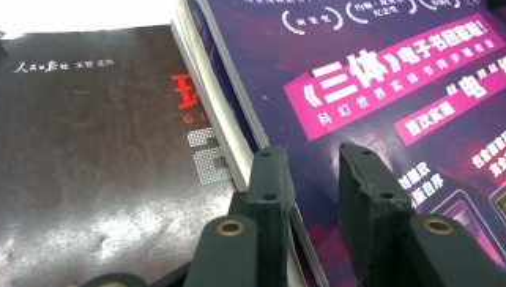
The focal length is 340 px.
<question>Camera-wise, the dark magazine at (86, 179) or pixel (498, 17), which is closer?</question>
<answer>The dark magazine at (86, 179) and pixel (498, 17) differ in depth, and the closer of them is the dark magazine at (86, 179).</answer>
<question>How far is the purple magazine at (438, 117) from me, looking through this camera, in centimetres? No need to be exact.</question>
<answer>In camera coordinates, the purple magazine at (438, 117) has a depth of 12 cm.</answer>
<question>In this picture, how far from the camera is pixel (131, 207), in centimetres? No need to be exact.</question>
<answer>In this image, the depth of pixel (131, 207) is roughly 11 cm.</answer>
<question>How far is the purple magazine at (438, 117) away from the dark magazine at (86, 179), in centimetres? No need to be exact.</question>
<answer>A straight line from the purple magazine at (438, 117) to the dark magazine at (86, 179) would be 13 cm long.</answer>
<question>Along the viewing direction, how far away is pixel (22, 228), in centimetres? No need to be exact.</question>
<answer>The depth of pixel (22, 228) is 11 cm.</answer>
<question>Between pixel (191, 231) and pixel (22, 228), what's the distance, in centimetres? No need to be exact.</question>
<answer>The straight-line distance between pixel (191, 231) and pixel (22, 228) is 5 cm.</answer>
